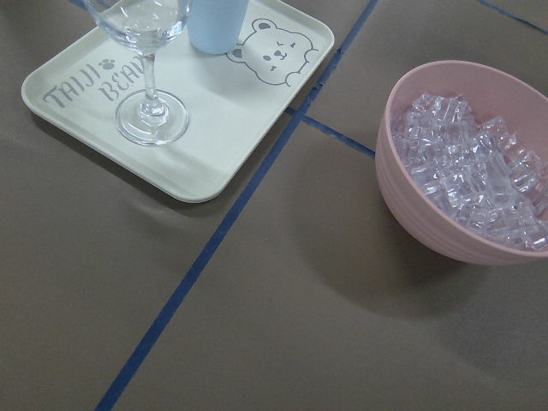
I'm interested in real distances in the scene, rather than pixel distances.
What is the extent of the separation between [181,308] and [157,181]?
117 mm

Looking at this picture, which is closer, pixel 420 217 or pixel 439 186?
pixel 420 217

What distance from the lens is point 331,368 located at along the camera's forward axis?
1.045 feet

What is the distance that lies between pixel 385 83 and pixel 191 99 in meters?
0.24

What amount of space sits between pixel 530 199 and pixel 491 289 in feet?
0.30

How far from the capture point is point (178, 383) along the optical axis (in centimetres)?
29.4

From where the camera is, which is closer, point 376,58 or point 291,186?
point 291,186

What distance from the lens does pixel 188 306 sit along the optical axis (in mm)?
321

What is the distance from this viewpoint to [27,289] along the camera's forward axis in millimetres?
305

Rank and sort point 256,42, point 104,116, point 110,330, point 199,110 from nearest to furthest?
1. point 110,330
2. point 104,116
3. point 199,110
4. point 256,42

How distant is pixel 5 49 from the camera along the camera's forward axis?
1.345 feet

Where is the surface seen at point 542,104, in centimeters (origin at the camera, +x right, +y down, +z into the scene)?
(25.9, -10.0, 38.3)

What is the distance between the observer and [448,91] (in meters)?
0.40

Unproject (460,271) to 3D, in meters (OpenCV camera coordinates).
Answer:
(0.179, 0.061, 0.383)

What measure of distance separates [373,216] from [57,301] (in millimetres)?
287

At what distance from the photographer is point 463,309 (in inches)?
14.35

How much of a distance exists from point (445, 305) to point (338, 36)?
1.172 feet

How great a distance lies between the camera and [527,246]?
34.3cm

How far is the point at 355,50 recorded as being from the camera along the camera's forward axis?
51.2 cm

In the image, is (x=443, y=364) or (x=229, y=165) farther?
(x=229, y=165)

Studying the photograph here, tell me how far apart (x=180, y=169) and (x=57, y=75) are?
6.46 inches

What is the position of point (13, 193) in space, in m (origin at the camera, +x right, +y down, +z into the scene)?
(-0.223, -0.012, 0.339)

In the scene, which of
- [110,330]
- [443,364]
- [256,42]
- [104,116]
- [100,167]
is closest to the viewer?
[110,330]
